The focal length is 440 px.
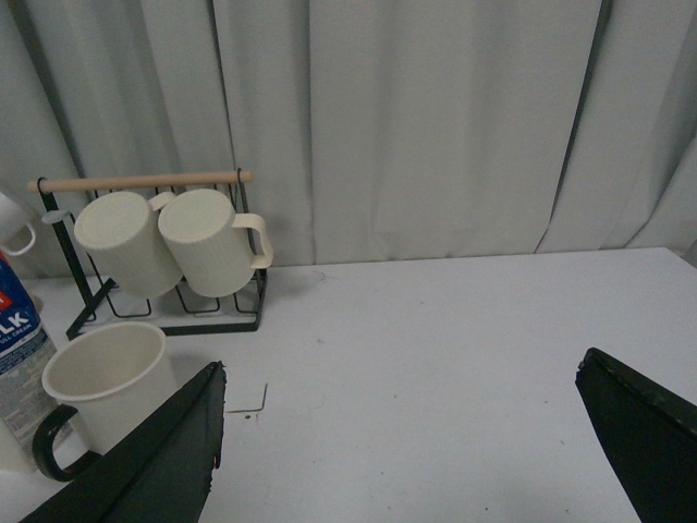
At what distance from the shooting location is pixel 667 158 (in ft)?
1.869

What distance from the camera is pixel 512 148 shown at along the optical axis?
543 mm

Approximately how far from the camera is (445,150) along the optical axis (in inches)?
21.38

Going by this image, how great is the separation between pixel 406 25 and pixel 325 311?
0.340 m

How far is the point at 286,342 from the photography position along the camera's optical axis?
50.3cm

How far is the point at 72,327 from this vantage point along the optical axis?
0.518 m

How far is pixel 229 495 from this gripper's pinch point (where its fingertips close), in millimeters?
309

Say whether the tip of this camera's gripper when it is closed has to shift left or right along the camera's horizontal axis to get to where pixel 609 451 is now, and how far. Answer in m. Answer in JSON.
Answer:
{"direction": "right", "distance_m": 0.047}

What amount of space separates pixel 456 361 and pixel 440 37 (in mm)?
351

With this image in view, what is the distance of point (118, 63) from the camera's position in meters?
0.468

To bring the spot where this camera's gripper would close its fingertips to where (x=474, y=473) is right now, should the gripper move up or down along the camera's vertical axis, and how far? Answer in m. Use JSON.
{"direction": "down", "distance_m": 0.148}

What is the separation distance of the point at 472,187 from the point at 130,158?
43.6cm

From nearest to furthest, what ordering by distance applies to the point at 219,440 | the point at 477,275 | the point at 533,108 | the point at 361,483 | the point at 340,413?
the point at 219,440 < the point at 361,483 < the point at 340,413 < the point at 533,108 < the point at 477,275

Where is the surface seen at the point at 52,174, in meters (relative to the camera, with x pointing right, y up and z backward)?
(-0.366, 0.113, -0.530)

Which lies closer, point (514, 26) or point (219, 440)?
point (219, 440)

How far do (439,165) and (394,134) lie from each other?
0.241 feet

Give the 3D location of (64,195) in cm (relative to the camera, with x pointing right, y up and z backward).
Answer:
(-33.0, 8.3, -49.8)

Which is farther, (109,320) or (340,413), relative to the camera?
(109,320)

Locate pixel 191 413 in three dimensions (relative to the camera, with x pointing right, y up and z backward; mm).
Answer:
(-30, -27, -81)

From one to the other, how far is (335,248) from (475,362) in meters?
0.262

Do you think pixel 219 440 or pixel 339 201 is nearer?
pixel 219 440

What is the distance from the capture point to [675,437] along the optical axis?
7.3 cm

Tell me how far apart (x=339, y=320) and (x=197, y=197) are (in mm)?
218

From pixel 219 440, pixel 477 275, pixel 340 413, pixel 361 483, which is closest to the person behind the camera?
pixel 219 440

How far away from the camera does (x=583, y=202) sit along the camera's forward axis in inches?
23.51

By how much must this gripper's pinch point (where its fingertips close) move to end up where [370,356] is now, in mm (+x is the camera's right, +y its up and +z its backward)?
(16, -77, -379)

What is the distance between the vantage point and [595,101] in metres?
0.506
